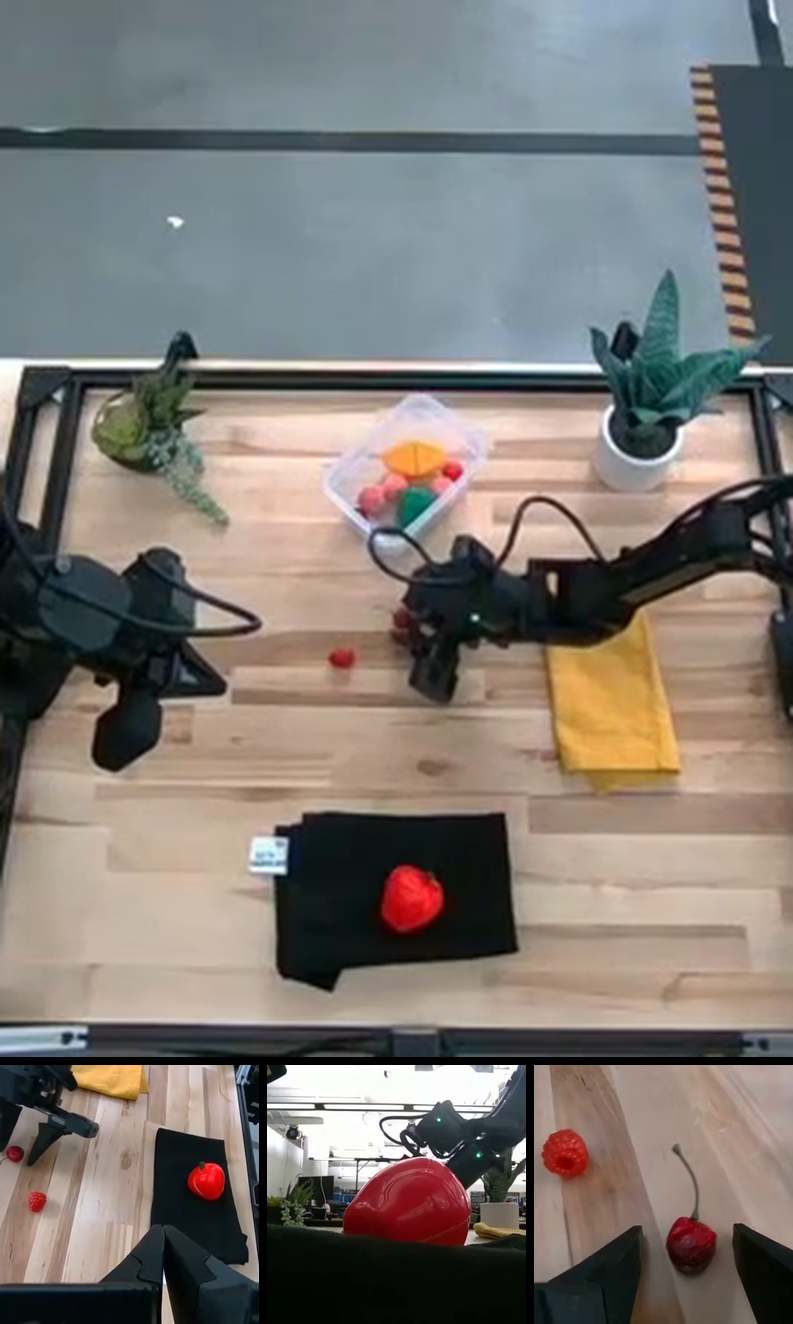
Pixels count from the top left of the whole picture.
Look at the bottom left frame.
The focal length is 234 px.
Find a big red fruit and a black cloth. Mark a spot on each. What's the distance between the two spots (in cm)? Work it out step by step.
Big red fruit: at (206, 1181), depth: about 37.1 cm
Black cloth: at (197, 1220), depth: about 37.7 cm
Gap in the image plane: about 6.5 cm
Depth gap = 37.7 - 37.1 = 0.6 cm
Total distance = sqrt(gap in the image plane^2 + depth gap^2) = sqrt(6.5^2 + 0.6^2) = 6.5 cm
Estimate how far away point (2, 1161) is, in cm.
33.5
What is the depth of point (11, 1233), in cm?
30.2
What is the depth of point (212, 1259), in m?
0.07
